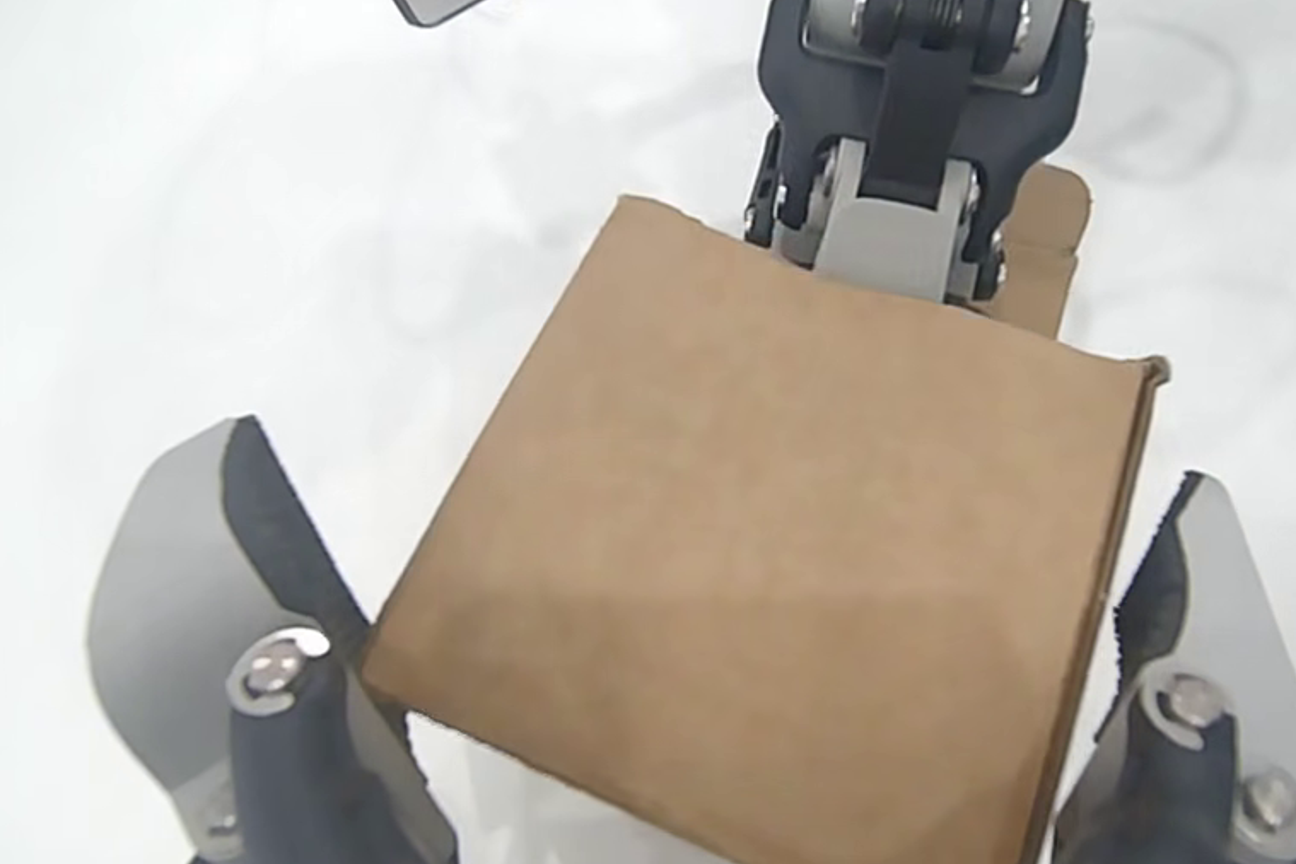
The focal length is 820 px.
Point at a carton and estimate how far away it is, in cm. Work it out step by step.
Location: (765, 588)
Edge pixels: (461, 468), (1089, 664)
Size in pixels = sqrt((1089 - 461)**2 + (664 - 468)**2) = 658 px
True size ~ 8.2 cm
Depth = focal length * true size / size in pixels = 820 * 8.2 / 658 = 10.2 cm
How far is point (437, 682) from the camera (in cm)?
9.6
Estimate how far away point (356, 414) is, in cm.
20.3
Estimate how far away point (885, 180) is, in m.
0.118
